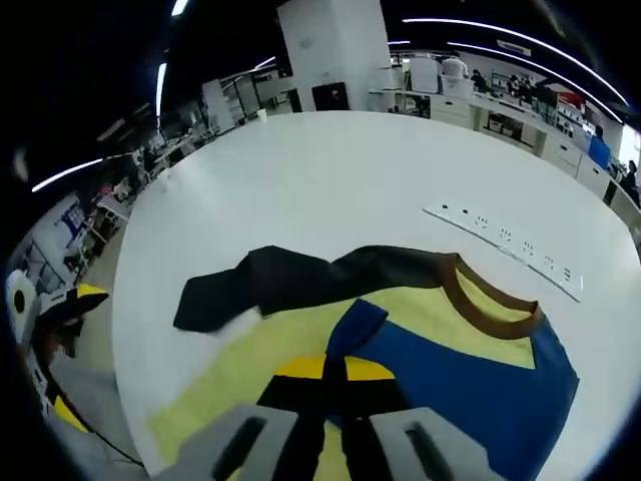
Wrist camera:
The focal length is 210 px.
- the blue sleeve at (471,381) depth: 0.125m
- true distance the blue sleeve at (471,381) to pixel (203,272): 0.361m
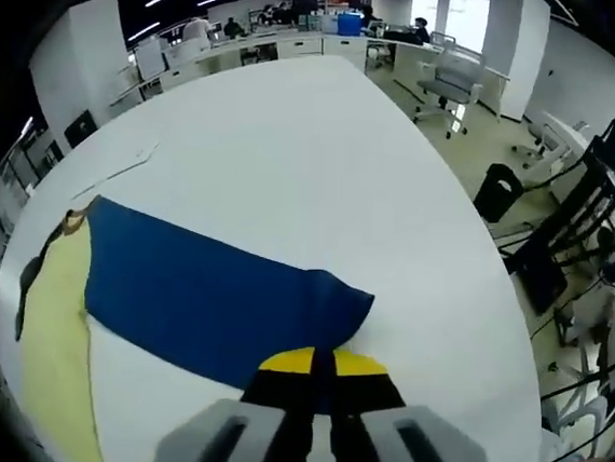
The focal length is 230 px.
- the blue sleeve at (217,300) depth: 0.151m
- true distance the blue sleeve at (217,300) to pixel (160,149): 0.329m
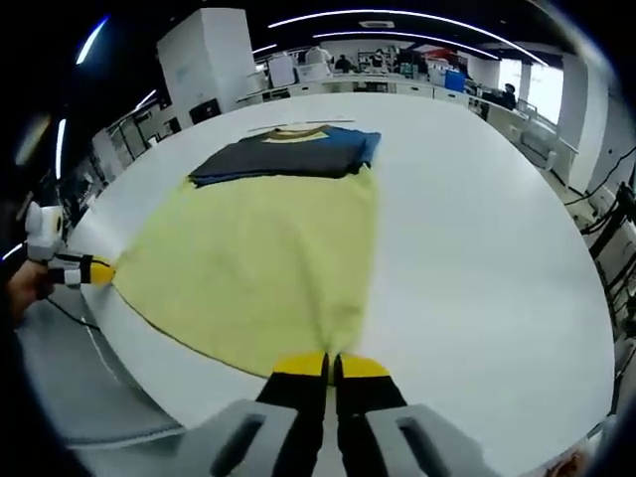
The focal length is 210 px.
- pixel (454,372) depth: 0.102m
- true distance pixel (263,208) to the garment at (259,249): 0.060m
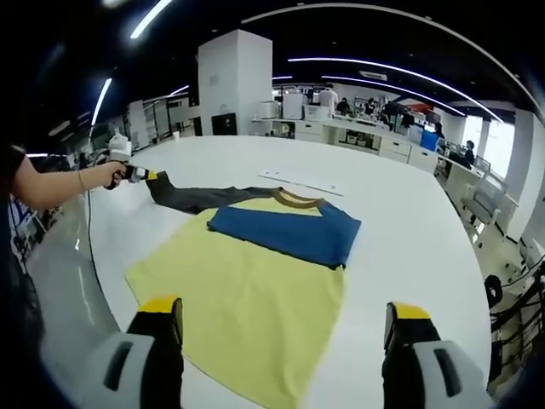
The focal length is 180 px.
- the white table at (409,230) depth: 0.348m
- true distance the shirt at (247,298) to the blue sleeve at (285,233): 0.150m
